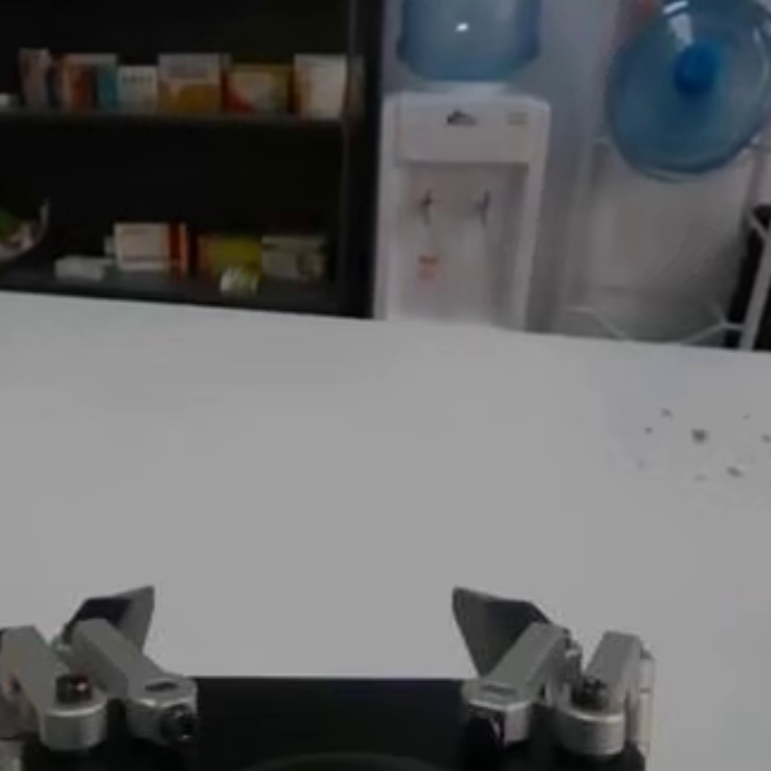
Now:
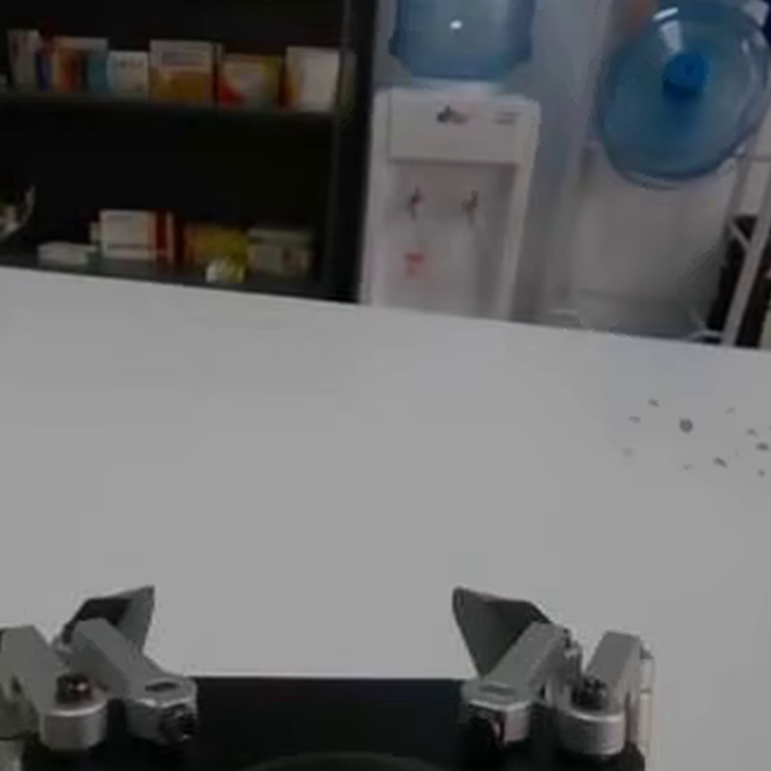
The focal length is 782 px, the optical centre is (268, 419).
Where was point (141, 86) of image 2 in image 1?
[150, 100]
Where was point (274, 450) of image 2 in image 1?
[289, 474]
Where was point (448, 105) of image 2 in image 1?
[457, 108]
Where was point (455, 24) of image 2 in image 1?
[462, 27]
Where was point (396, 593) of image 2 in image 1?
[410, 618]
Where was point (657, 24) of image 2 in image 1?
[667, 18]
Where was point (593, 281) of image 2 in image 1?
[610, 277]
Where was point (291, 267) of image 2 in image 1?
[305, 272]
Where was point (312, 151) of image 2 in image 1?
[323, 156]
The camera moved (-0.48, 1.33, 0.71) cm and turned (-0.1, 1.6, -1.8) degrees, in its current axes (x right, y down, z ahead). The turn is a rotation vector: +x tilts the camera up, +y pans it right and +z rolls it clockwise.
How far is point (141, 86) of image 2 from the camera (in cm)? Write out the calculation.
Same point in image 1: (150, 100)
Lens distortion: small
With the camera's turn undone = (150, 100) rotated by (0.1, -1.6, 1.8) degrees = (138, 93)
Parallax in y = 93 − 86 = 7 px, too small to triangulate
Estimated depth ≈ 176.0 cm
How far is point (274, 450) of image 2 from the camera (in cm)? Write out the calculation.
Same point in image 1: (289, 474)
Lens distortion: small
With the camera's turn undone = (289, 474) rotated by (0.1, -1.6, 1.8) degrees = (265, 473)
Parallax in y = 473 − 450 = 23 px
Pixels from centre = 473 − 419 = 54 px
Depth = (focal length × move down − pixels from centre × move ahead) / parallax = (782 × 1.33 − 54 × 0.71) / 23 = (1040.06 − 38.34) / 23 = 1001.72 / 23 = 43.6 cm
